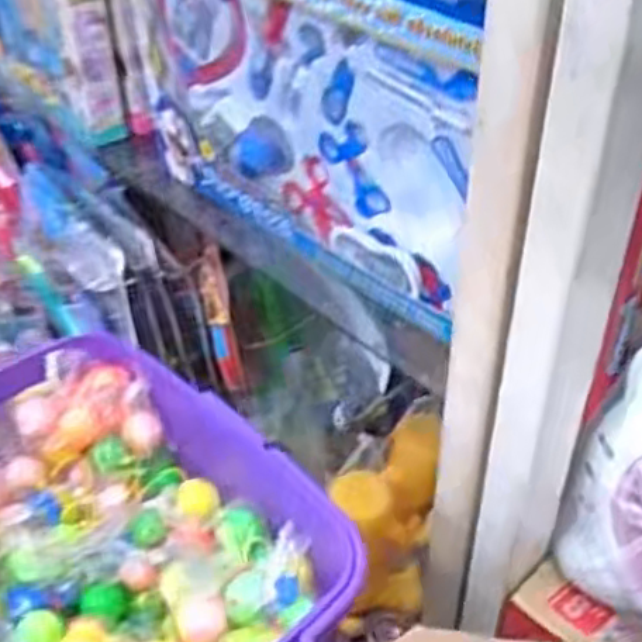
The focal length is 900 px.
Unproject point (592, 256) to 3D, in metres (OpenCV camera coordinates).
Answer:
(0.167, -0.039, 0.548)

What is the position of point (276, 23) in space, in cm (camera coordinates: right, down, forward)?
(-3.5, -24.0, 74.3)

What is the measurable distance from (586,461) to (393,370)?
244mm

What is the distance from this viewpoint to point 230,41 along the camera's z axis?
773mm

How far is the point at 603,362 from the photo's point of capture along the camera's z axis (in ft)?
2.08

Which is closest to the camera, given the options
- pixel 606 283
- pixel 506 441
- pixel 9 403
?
pixel 606 283

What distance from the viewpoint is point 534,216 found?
527 millimetres

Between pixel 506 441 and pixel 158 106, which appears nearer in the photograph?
pixel 506 441

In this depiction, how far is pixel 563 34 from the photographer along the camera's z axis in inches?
17.89

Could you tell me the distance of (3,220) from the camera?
139.5cm

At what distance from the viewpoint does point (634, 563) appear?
63.7cm

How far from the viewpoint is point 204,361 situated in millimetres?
1204

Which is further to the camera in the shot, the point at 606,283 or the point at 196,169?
the point at 196,169

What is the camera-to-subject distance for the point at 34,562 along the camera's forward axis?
0.76m

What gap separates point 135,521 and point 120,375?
5.23 inches

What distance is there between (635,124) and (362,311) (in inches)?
15.23

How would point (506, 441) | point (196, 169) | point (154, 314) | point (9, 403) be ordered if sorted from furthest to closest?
point (154, 314) > point (196, 169) > point (9, 403) > point (506, 441)

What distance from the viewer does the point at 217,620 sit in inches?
27.11

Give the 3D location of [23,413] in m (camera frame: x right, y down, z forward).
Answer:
(-0.267, 0.084, 0.813)

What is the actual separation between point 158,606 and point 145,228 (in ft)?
1.75

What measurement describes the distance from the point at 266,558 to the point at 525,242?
0.33 m

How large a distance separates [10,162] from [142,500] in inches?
27.90
